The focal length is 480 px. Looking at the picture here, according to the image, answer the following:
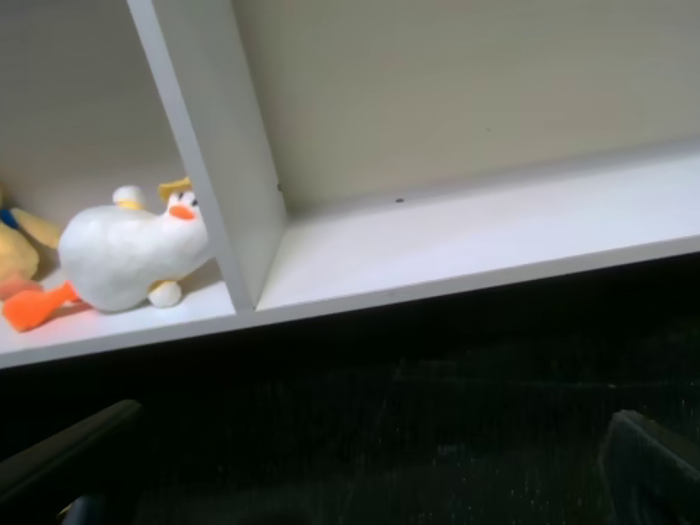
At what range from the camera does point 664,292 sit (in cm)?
37.9

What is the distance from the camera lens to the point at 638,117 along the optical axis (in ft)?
1.451

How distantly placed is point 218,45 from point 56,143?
0.618ft

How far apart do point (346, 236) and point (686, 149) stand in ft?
1.098

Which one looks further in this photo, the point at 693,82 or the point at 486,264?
the point at 693,82

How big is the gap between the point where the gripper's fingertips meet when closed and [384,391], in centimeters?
26.4

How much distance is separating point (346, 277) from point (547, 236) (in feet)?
0.479

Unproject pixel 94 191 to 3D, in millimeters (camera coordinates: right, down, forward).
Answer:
(-230, -64, 443)

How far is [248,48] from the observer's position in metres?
0.413

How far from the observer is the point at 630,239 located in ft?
1.006

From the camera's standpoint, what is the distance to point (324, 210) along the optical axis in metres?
0.470

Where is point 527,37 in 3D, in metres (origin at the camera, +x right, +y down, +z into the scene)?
(0.156, -0.198, 0.411)

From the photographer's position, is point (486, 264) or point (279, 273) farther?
point (279, 273)

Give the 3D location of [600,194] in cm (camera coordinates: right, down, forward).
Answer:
(20.7, -5.6, 38.3)

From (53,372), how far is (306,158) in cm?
32.5

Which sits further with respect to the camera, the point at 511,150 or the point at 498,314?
the point at 511,150

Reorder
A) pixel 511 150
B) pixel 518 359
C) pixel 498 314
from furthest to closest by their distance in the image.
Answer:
pixel 511 150 > pixel 498 314 > pixel 518 359

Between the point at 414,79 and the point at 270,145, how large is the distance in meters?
0.145

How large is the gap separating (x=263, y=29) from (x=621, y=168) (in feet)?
1.119

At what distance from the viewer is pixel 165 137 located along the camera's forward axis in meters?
0.424

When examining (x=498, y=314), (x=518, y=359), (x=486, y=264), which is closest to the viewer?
(x=486, y=264)

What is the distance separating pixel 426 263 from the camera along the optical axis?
334 millimetres

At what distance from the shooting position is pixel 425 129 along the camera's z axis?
17.64 inches

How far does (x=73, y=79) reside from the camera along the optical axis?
0.403 m

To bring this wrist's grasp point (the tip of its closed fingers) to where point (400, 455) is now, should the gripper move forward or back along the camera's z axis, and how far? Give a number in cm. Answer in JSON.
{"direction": "forward", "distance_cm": 20.1}

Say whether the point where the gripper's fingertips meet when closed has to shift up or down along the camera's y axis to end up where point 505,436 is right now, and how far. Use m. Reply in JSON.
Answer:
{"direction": "down", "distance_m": 0.079}

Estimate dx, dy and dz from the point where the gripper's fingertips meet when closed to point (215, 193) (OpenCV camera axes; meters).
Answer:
(-0.086, -0.073, 0.191)
